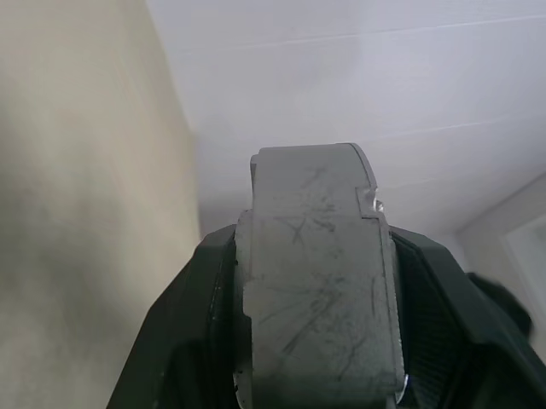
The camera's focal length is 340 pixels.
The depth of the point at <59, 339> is 15.9 centimetres.
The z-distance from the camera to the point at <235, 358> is 6.9 centimetres.
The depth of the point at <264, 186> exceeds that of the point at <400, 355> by 2.2 centimetres.
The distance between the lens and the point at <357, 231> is 7.2 centimetres.
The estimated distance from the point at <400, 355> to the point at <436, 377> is 0.8 centimetres.
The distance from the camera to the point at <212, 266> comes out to 7.0 centimetres.
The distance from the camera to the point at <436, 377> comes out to 6.1 centimetres.
